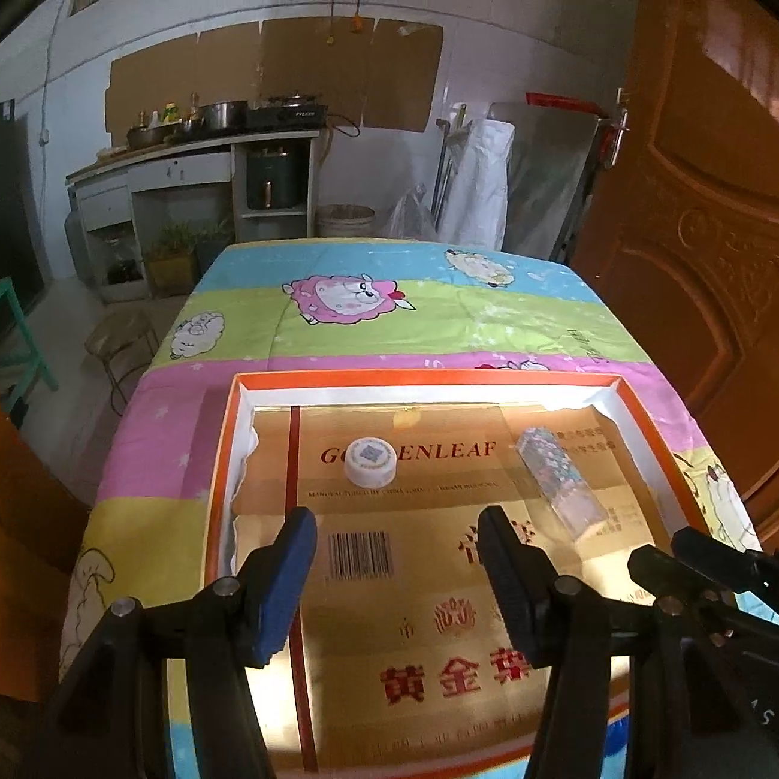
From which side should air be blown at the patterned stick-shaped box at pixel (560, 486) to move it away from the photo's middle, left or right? left
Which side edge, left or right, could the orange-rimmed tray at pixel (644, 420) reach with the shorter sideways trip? right
